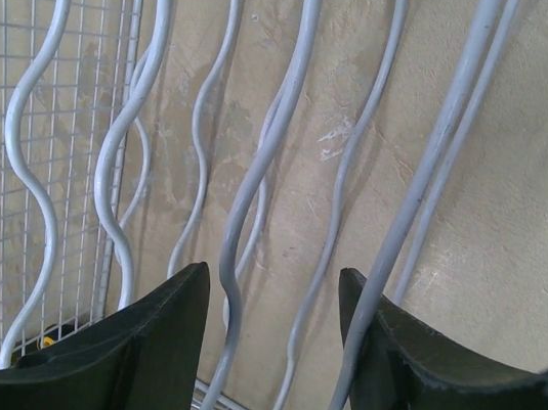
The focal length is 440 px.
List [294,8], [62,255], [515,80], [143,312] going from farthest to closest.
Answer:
[62,255] > [294,8] > [515,80] > [143,312]

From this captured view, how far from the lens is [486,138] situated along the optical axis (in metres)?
0.182

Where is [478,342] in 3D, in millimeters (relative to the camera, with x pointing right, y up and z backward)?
(98, -65, -206)

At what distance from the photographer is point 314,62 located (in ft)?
0.681

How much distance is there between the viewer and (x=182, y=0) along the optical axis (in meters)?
0.231

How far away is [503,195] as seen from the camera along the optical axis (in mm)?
184

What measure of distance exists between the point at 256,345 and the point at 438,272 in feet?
0.398

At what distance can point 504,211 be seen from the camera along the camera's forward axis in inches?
7.30

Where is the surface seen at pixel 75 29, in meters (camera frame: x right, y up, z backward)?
(-0.120, 0.107, -0.271)

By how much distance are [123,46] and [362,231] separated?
0.564 ft

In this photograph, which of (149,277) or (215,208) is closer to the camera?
(215,208)

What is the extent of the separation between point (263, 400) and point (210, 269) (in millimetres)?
90

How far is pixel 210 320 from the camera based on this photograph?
28.2 centimetres

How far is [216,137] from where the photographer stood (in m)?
0.244

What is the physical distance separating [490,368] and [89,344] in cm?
6.9

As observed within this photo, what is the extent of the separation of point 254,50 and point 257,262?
0.376ft

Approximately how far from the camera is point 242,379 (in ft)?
0.928

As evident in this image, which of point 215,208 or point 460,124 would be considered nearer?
point 460,124

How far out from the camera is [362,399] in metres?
0.100

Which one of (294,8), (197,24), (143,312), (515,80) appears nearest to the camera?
(143,312)

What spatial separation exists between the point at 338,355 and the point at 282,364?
39 mm

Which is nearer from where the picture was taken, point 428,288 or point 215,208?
point 428,288

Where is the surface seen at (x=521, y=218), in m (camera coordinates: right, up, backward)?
(0.106, -0.006, -0.183)
